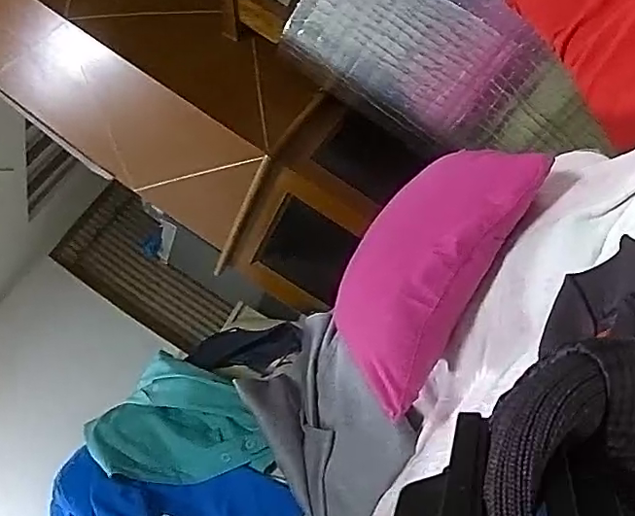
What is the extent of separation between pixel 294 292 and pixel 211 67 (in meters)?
0.569

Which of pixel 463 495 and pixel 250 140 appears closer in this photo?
pixel 463 495

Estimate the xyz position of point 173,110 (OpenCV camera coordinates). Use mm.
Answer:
(-317, -304, 1222)

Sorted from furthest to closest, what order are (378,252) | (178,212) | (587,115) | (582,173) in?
(178,212) → (587,115) → (378,252) → (582,173)

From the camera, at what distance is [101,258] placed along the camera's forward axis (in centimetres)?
490.2

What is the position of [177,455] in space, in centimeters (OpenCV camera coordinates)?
(-28.5, 36.6, 109.0)

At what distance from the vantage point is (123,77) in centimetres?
121.9

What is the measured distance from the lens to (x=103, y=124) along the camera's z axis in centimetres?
135.5

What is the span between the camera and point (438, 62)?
1117 mm

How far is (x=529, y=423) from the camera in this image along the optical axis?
0.100 m

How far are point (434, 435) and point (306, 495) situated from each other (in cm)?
27.9

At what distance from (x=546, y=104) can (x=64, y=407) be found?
156.72 inches

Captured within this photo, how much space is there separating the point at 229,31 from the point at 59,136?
539mm

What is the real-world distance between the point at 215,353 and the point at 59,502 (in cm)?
50.6

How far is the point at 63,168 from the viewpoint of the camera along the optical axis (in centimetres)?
432.7

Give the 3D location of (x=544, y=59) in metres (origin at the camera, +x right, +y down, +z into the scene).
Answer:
(0.403, -0.374, 1.010)

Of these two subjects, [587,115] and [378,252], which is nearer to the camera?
[378,252]

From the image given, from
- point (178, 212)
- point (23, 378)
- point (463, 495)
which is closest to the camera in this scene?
point (463, 495)

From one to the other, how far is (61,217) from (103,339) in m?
1.089

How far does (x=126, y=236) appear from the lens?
506.5 centimetres

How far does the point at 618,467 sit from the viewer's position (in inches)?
4.06

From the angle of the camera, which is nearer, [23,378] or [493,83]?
[493,83]

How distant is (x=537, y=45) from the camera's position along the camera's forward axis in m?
0.998
